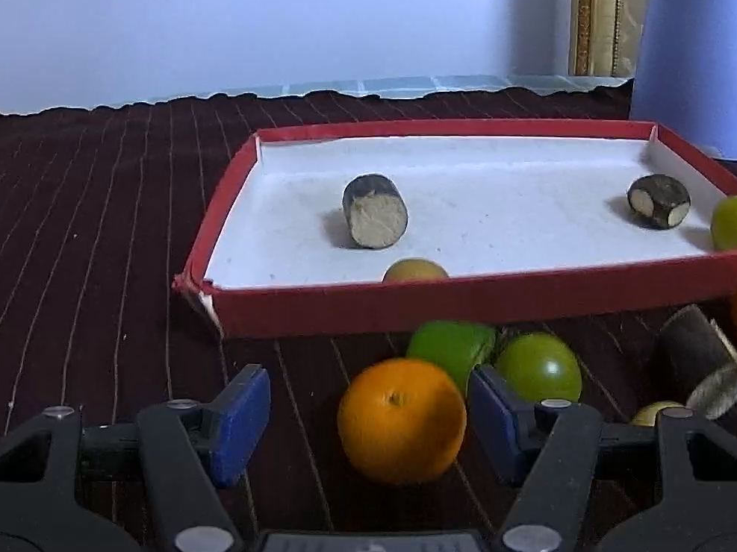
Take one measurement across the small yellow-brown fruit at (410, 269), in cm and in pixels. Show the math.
True span ≈ 2.6 cm
Opposite edges: (385, 271), (444, 268)
Span in the image = sqrt((444 - 385)^2 + (271 - 268)^2) = 59 px
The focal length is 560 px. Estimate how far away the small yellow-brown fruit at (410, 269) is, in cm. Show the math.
Distance from the camera = focal length * true span / span in the image = 560 * 2.6 / 59 = 24.7 cm
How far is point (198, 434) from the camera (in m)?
0.10
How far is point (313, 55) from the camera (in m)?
0.89
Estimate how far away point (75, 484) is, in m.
0.07
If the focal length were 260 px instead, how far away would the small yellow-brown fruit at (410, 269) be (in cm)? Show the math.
Distance from the camera = focal length * true span / span in the image = 260 * 2.6 / 59 = 11.5 cm
